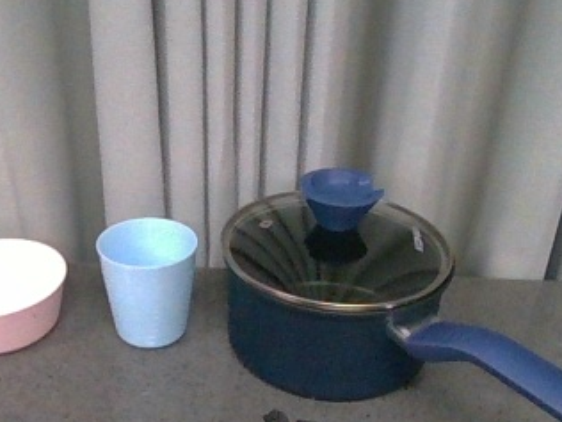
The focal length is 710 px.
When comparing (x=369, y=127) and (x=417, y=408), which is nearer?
(x=417, y=408)

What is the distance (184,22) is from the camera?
54.3 cm

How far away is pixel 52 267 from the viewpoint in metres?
0.588

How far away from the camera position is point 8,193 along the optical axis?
0.605 metres

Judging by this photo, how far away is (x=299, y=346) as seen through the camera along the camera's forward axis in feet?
1.577

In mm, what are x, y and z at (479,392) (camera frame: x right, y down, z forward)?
(146, 134, 526)

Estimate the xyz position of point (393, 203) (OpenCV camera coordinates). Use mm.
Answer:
(98, -5, 639)

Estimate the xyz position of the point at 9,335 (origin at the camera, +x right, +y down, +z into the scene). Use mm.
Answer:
(-205, 94, 514)

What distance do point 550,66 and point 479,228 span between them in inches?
6.33

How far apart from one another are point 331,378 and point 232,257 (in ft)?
0.363

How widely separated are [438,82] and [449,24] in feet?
0.148

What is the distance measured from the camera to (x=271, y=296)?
46.5cm

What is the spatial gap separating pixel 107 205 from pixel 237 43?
18.5cm

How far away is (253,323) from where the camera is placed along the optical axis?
49.8 centimetres

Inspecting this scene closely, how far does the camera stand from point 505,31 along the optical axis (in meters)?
0.597

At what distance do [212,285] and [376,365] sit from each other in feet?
0.655

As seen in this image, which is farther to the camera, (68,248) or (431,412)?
(68,248)

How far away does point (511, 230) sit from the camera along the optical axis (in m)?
0.650

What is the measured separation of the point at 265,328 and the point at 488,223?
0.273 m

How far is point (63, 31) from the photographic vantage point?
57.6 centimetres

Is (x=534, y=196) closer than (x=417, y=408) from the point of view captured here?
No
